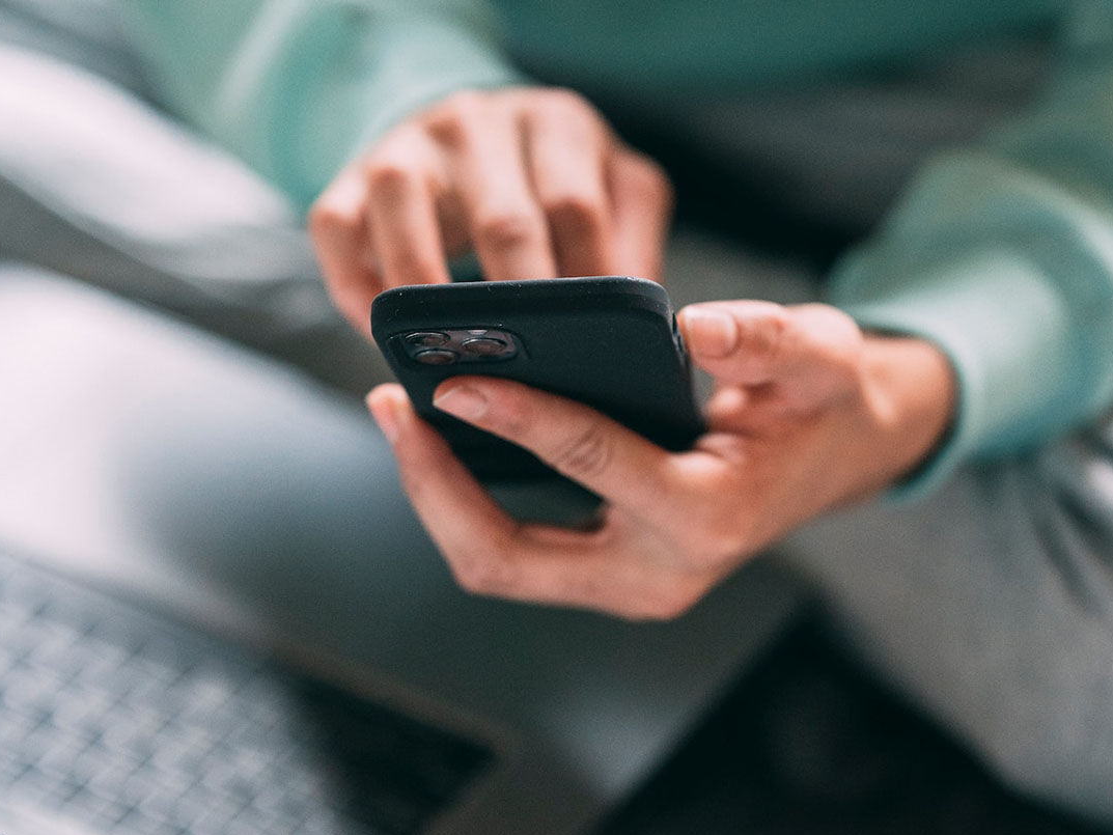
Question: Camera-to-smartphone range, in cm? Reply in plain English.
Answer: Roughly 41.6 centimetres.

